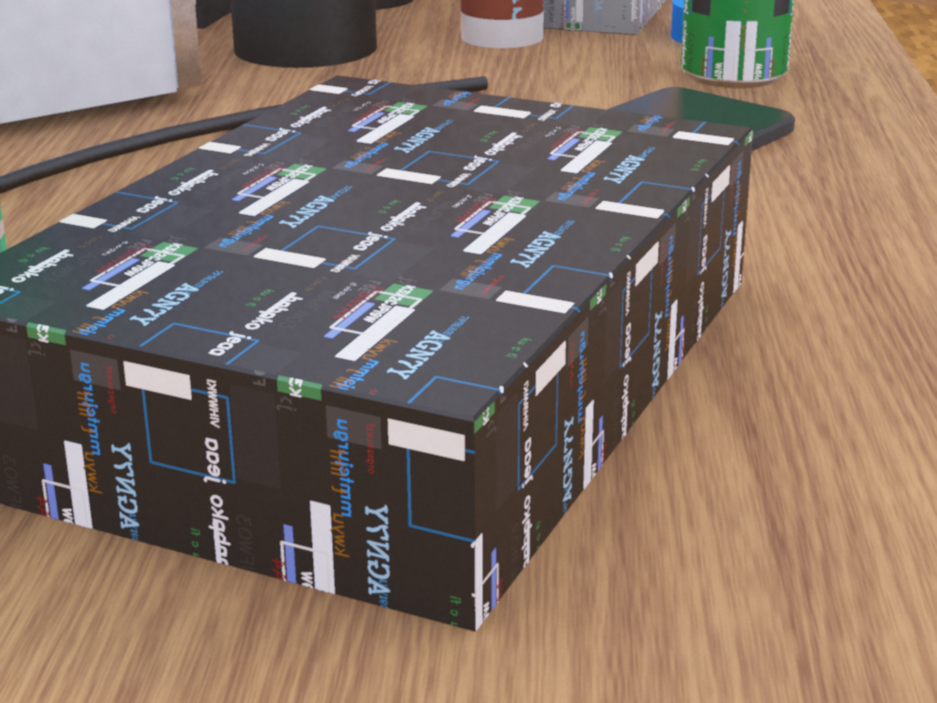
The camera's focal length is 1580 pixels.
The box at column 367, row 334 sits fifteen inches from the camera.
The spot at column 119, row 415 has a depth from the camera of fifteen inches.
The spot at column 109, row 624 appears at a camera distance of fifteen inches.
